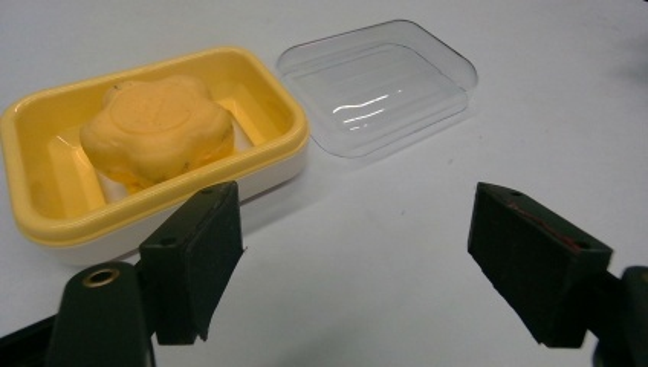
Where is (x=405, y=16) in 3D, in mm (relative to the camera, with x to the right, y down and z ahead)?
(81, -162, 319)

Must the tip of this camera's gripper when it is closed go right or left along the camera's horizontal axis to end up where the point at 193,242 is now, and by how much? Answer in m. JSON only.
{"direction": "left", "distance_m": 0.037}

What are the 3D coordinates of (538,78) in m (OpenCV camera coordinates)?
(0.182, -0.088, 0.276)

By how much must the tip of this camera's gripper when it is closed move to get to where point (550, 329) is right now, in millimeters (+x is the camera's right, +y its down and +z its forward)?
(36, 23, -45)

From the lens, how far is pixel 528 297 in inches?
2.89

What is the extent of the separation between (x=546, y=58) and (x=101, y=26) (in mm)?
382

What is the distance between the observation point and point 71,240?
12.5cm

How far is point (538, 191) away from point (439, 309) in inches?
4.19

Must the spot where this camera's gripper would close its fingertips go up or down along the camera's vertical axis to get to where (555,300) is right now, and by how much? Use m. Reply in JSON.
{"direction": "down", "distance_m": 0.017}

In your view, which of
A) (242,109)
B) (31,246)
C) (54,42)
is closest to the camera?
(31,246)

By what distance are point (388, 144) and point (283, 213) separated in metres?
0.084

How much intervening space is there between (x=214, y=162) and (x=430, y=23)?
26.9cm

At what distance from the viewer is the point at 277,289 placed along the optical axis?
0.151 meters

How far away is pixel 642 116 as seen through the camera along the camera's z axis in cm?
25.6

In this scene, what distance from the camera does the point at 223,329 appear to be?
139 millimetres

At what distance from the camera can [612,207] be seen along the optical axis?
19.9 cm

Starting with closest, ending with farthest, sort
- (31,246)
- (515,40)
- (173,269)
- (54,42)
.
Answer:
(173,269)
(31,246)
(54,42)
(515,40)

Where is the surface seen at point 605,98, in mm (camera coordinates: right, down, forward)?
(230, -69, 267)

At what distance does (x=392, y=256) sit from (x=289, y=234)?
0.053m

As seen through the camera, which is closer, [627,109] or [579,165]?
[579,165]

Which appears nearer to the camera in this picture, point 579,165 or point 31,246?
point 31,246

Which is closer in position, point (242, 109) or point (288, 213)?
point (288, 213)

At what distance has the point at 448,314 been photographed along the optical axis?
15.1 centimetres

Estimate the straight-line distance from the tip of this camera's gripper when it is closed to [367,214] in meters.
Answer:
0.070

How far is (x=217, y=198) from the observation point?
0.084 meters

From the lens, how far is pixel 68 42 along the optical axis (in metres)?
0.248

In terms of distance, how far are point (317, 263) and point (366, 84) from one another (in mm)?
147
